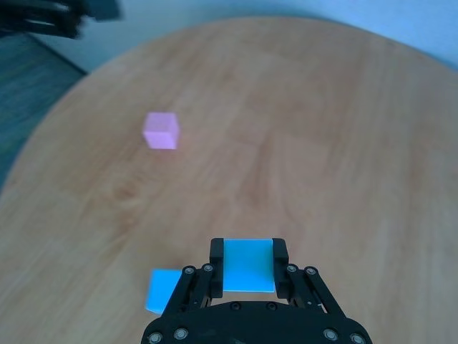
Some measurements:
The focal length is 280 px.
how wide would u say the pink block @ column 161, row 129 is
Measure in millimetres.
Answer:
42 mm.
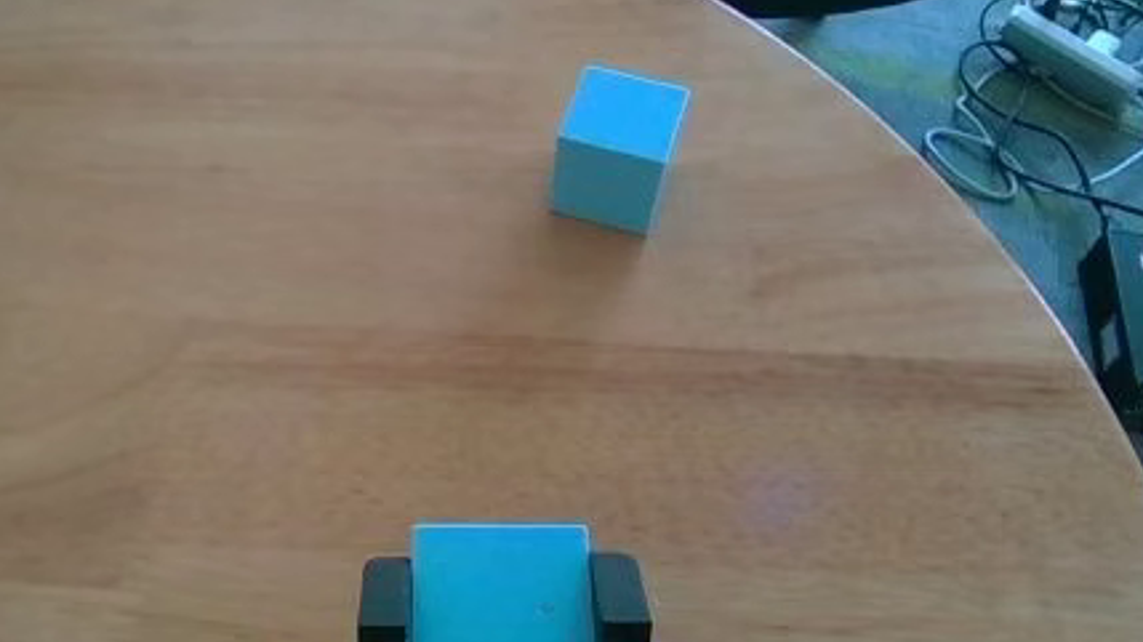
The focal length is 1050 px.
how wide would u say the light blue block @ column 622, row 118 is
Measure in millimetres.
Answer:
29 mm.
